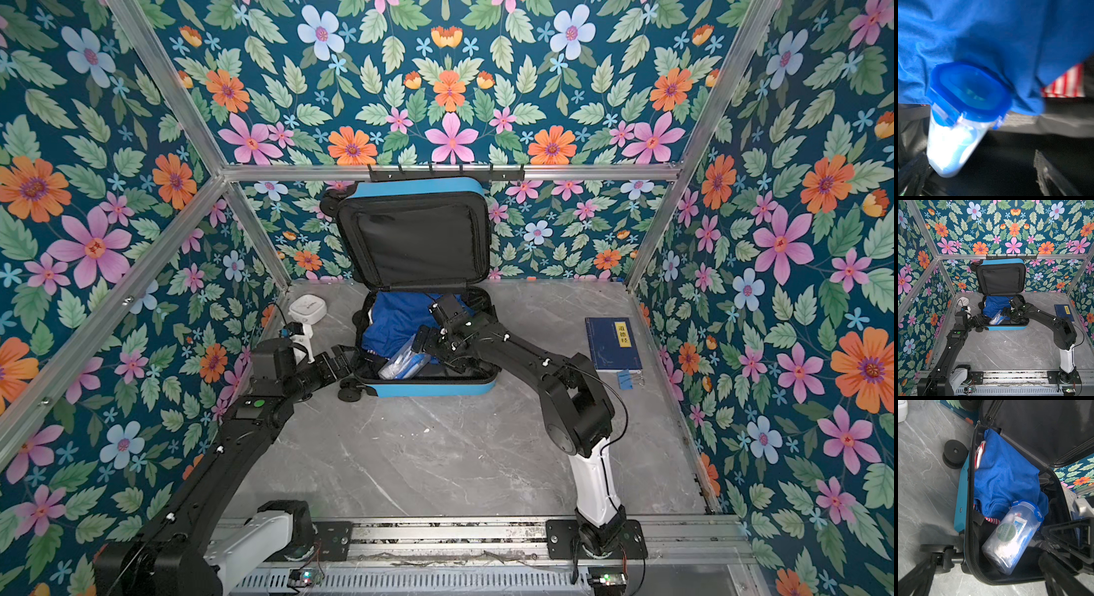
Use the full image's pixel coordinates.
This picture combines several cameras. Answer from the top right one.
(1) In this picture, how far from the camera is the red-and-white striped cloth near x=1062, y=85?
Solution: It's 12.0 centimetres away.
(2) In this picture, how far from the camera is the surface at x=926, y=53?
Solution: It's 13.5 centimetres away.
(3) In this picture, how far from the camera is the surface at x=1050, y=96?
Solution: It's 13.0 centimetres away.
(4) In this picture, how far from the camera is the surface at x=1059, y=15?
Solution: It's 8.6 centimetres away.
